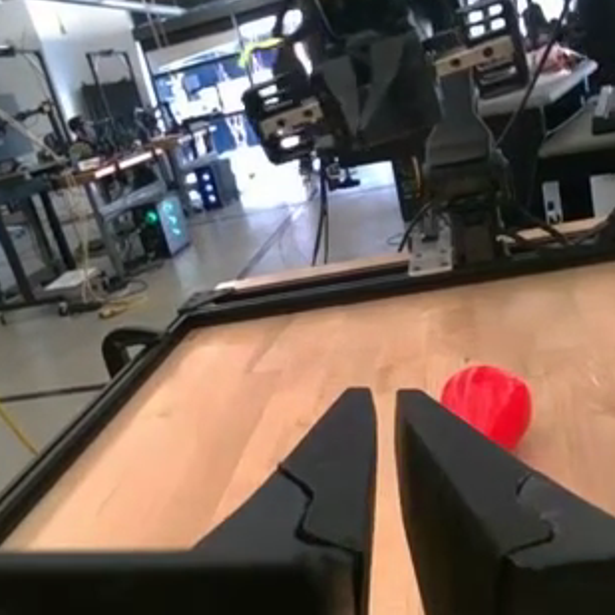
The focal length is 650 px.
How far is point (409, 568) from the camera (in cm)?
35.0
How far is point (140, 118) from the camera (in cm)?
504.0
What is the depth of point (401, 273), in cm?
81.7
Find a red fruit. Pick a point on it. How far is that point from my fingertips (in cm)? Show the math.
Where the fingertips would meet: at (389, 423), depth ≈ 11.0 cm
Red fruit: at (486, 395), depth ≈ 41.6 cm
Forward = object depth - fingertip depth = 41.6 - 11.0 = 30.6 cm
Right of the fingertips ≈ 9.1 cm
Down from the fingertips ≈ 3.5 cm
Distance = sqrt(forward^2 + right^2 + down^2) = sqrt(30.6^2 + 9.1^2 + 3.5^2) = 32.1 cm
